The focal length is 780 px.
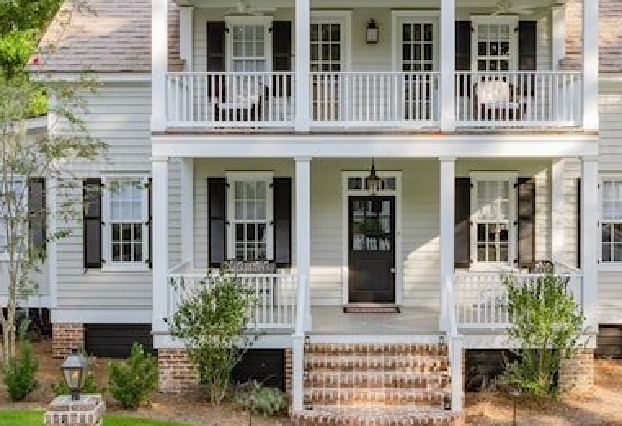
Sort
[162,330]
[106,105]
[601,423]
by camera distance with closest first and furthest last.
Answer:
[601,423] < [162,330] < [106,105]

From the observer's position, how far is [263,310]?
12.2m

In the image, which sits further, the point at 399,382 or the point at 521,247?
the point at 521,247

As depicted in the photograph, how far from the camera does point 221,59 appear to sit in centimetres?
1442

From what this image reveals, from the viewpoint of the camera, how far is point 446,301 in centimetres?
1171

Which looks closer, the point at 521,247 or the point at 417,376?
the point at 417,376

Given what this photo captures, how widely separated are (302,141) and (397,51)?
313 cm

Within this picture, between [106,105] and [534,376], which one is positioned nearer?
[534,376]

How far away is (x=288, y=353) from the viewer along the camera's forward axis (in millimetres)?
11803

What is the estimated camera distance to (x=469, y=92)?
543 inches

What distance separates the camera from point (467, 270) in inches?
554

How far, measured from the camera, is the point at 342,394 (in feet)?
36.3

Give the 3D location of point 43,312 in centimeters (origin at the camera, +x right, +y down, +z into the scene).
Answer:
(-527, 196, 1609)

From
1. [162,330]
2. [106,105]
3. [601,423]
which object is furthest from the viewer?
[106,105]

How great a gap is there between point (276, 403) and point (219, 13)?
7307 mm

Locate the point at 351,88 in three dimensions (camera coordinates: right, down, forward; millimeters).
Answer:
(676, -2046, 12878)

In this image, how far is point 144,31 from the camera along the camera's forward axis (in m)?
15.1

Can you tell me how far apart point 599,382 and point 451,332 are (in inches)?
118

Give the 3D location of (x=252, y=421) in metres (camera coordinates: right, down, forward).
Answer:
(-0.78, 2.80, 10.69)

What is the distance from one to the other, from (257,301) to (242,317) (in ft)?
1.68

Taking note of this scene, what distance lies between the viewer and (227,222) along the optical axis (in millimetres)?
14550

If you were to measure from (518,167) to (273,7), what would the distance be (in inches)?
209

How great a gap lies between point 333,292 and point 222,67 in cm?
460
